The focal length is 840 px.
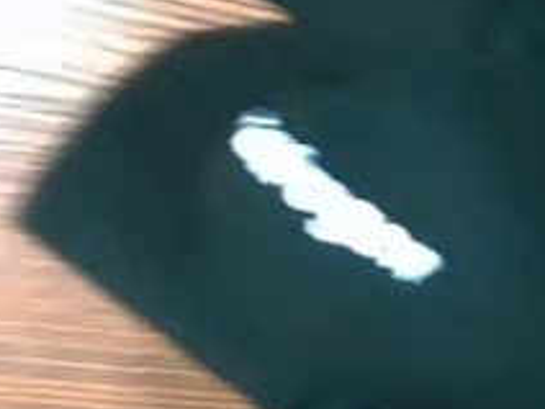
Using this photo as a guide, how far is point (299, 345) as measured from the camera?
19.0 cm

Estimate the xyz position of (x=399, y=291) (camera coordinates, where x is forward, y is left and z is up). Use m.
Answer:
(0.185, -0.028, -0.020)

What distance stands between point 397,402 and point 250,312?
4.0cm

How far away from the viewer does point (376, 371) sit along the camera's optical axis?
0.625 ft

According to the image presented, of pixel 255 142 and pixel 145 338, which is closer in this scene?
pixel 255 142

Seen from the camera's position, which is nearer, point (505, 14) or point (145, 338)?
point (505, 14)

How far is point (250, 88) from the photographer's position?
0.596 ft

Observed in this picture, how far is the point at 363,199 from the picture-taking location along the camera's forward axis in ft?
0.60

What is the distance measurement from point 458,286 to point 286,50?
2.51 inches

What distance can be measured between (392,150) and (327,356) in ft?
0.16

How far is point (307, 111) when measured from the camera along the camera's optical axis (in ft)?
0.59

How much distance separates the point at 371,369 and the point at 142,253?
0.06 metres

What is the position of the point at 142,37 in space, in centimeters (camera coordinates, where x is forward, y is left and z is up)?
(18.9, 2.6, 3.5)

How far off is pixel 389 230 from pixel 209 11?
60 millimetres

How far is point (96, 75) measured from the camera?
0.19 meters

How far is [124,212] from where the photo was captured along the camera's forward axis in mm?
192

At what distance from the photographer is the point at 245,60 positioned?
0.599ft

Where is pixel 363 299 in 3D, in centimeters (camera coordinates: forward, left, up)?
(18.6, -2.0, -2.1)

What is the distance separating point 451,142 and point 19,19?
0.303ft

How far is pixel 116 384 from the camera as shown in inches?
8.14
